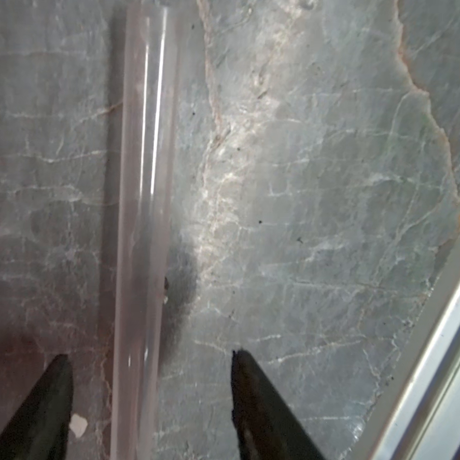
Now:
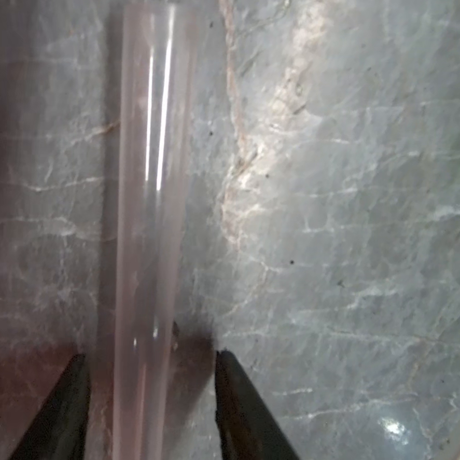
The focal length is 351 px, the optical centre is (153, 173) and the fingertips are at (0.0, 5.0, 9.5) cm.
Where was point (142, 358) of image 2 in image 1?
[139, 313]
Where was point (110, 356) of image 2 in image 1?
[111, 311]
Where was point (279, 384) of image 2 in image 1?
[253, 331]
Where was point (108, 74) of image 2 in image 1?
[111, 64]
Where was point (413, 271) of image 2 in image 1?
[355, 228]
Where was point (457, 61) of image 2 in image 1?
[377, 58]
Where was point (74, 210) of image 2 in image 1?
[81, 179]
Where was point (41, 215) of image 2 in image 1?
[52, 183]
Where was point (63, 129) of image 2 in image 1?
[73, 109]
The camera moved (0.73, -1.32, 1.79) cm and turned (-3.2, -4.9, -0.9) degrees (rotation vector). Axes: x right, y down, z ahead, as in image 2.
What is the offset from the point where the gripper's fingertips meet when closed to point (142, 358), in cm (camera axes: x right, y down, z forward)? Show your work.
Match in image 1: (139, 313)
Lens distortion: small
Corrected for the turn = (139, 313) rotated by (3.2, 4.9, 0.9) degrees = (167, 291)
Parallax in y = 291 − 358 = -67 px
Pixels from centre = 291 − 173 = 118 px
Depth = (focal length × move down − pixels from centre × move ahead) ÷ parallax = (351 × (-1.32) − 118 × 1.79) ÷ (-67) = (-463.32 − 211.22) ÷ (-67) = -674.54 ÷ (-67) = 10.1 cm
Right of the camera ≈ -0.3 cm
Down from the camera ≈ 5.0 cm
Offset = (right, down, depth) − fingertips = (-0.3, 5.0, 10.1) − (0.0, 5.0, 9.5) = (-0.3, 0.0, 0.6) cm
Is that point where the fingertips would close? maybe
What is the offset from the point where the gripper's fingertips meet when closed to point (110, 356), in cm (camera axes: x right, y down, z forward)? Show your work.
Match in image 1: (111, 311)
Lens distortion: small
Corrected for the turn = (111, 311) rotated by (3.2, 4.9, 0.9) degrees = (140, 288)
Parallax in y = 288 − 356 = -68 px
Pixels from centre = 288 − 173 = 115 px
Depth = (focal length × move down − pixels from centre × move ahead) ÷ parallax = (351 × (-1.32) − 115 × 1.79) ÷ (-68) = (-463.32 − 205.85) ÷ (-68) = -669.17 ÷ (-68) = 9.8 cm
Right of the camera ≈ -1.2 cm
Down from the camera ≈ 4.8 cm
Offset = (right, down, depth) − fingertips = (-1.2, 4.8, 9.8) − (0.0, 5.0, 9.5) = (-1.2, -0.2, 0.3) cm
Is that point where the fingertips would close? yes
